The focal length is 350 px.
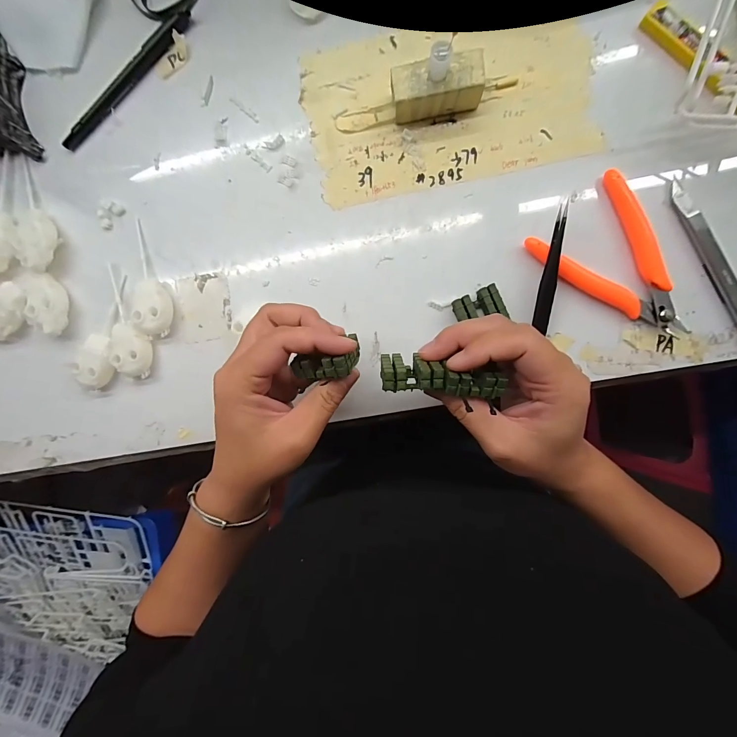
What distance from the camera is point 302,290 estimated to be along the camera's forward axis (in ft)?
0.923

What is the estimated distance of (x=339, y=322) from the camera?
279 millimetres

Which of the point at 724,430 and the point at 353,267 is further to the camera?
the point at 724,430

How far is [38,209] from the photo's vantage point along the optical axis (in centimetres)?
29.5

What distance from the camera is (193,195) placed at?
0.285 m

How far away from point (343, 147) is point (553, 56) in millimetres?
167

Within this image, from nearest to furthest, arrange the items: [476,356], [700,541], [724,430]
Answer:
[476,356] → [700,541] → [724,430]

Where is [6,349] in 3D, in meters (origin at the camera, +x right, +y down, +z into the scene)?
(-0.320, -0.016, 0.308)

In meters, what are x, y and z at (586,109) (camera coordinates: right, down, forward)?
(0.161, -0.191, 0.256)

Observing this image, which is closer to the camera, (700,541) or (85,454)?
(700,541)

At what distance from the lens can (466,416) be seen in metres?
0.206

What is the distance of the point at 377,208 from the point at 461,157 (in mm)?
74

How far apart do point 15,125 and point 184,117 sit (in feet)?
0.465

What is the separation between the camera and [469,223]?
0.267 metres

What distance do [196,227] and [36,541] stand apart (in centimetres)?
55.3

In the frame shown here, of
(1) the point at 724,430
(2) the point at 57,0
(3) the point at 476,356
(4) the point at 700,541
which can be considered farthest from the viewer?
(1) the point at 724,430

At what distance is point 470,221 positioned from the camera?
0.267 m

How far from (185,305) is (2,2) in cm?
27.2

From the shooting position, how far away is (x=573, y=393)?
0.595ft

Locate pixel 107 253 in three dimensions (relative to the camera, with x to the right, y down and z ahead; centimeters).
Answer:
(-22.1, -9.7, 29.5)

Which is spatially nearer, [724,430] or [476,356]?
[476,356]

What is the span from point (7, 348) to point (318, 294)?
11.15 inches

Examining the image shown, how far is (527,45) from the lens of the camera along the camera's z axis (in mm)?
258
